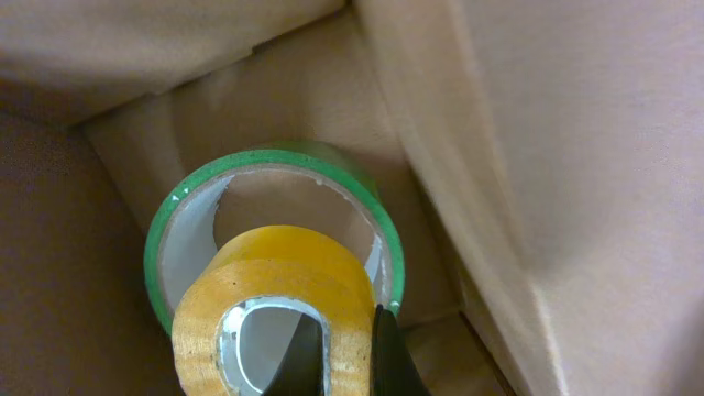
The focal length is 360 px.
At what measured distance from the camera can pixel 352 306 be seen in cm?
8.4

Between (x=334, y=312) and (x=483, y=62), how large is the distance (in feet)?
0.20

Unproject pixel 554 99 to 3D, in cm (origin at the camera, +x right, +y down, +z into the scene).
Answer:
(3.9, -1.9, 6.7)

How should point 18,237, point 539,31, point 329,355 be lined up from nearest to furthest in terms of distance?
point 539,31 < point 329,355 < point 18,237

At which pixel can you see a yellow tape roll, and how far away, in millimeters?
(281,259), 83 millimeters

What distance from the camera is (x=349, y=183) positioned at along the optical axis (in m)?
0.11

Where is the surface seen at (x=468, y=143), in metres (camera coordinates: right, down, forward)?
(0.025, -0.011, 0.076)

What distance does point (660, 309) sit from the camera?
8.5 centimetres

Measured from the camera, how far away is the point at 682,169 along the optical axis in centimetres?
8.2

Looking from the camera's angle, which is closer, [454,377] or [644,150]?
[644,150]

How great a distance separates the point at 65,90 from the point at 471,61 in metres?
0.14

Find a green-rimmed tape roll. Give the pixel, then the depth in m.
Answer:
[276,160], 0.112 m

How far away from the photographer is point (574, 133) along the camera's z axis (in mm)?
70

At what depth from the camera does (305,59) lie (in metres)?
0.15

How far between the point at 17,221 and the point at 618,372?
17.8cm

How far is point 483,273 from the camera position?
0.353 ft

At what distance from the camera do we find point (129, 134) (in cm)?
16.0

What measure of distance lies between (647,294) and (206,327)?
0.11 metres

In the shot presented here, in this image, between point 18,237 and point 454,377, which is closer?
point 18,237
